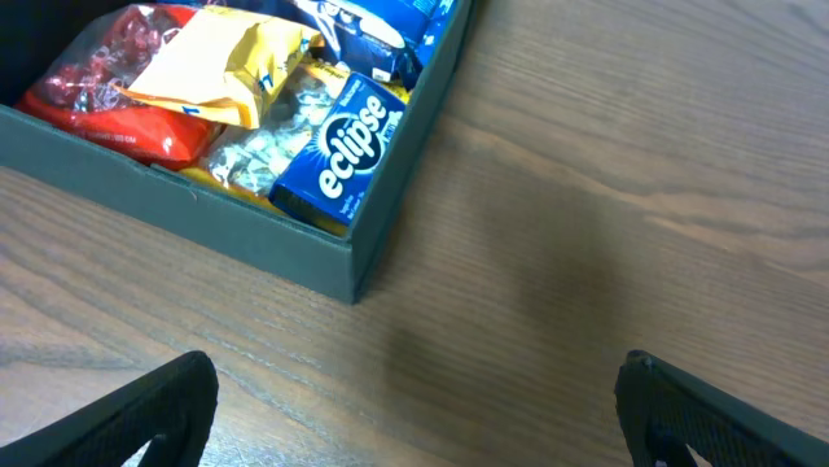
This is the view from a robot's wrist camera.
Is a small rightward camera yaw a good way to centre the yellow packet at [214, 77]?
No
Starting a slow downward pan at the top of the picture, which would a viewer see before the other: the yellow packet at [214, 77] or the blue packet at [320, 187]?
The yellow packet
